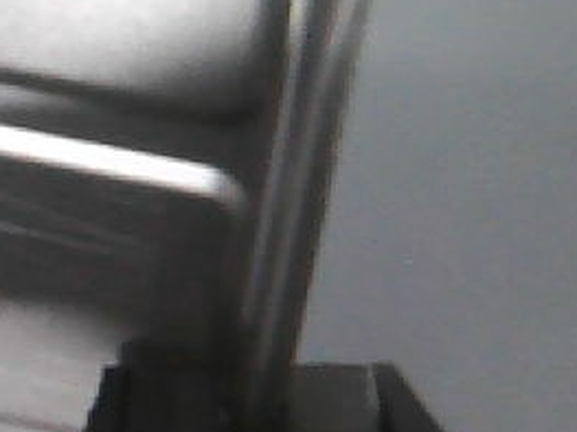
camera depth of point x=222, y=406 (inches): 4.1
Euclidean distance point x=141, y=358 to point x=7, y=371 (inches): 0.7
spatial distance point x=306, y=84 to point x=222, y=406 (inches): 1.4
spatial distance point x=174, y=251 to point x=170, y=202 (inches): 0.2
point x=174, y=251 depth (from camera) (inches): 4.9
depth at point x=306, y=84 (inches): 4.6
distance camera to point x=170, y=202 (inches): 4.8
